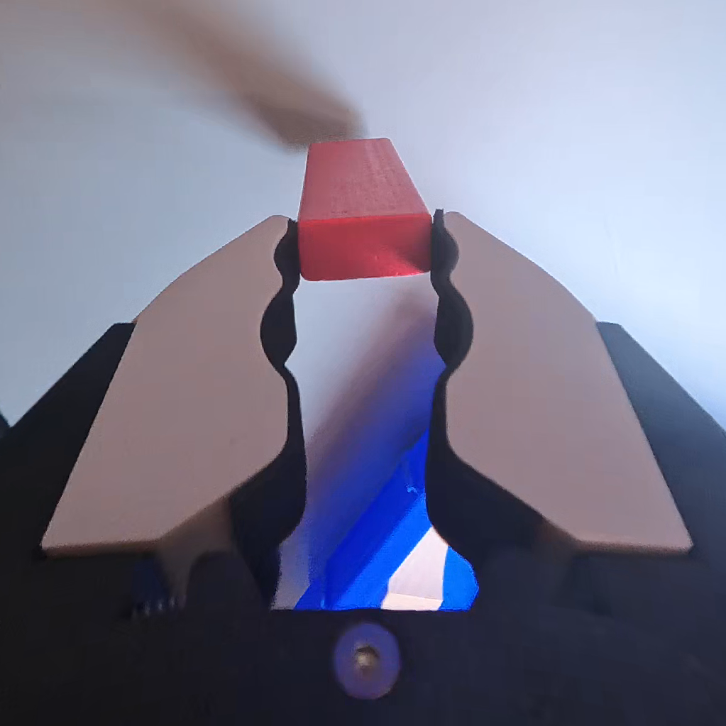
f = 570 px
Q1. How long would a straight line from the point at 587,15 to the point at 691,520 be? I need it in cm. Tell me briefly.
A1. Close to 18.9 cm.

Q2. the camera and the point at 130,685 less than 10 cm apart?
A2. yes

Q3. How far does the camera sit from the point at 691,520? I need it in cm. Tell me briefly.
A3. It's roughly 6.9 cm from the lens.

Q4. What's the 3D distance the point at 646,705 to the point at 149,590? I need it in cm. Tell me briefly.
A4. approx 4.9 cm

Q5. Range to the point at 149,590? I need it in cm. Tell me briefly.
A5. Its depth is about 6.8 cm.

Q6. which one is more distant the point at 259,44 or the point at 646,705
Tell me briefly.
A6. The point at 259,44 is the more distant one.

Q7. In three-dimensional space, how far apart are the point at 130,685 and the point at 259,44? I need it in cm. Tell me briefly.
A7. roughly 19.2 cm

